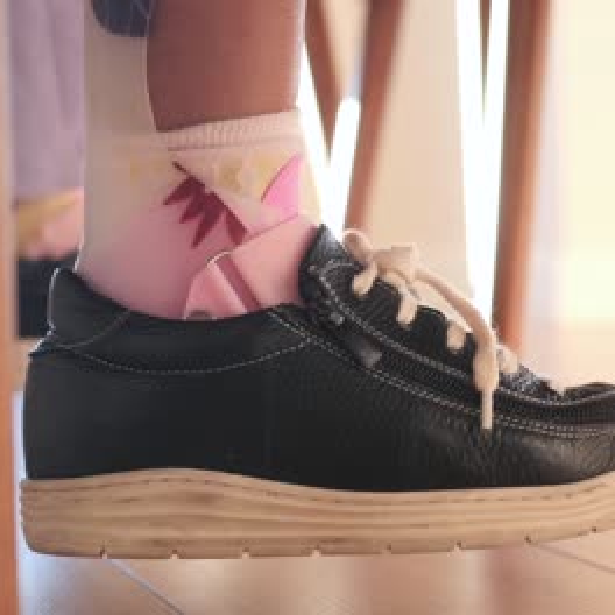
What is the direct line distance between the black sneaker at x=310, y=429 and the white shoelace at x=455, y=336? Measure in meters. 0.055 meters
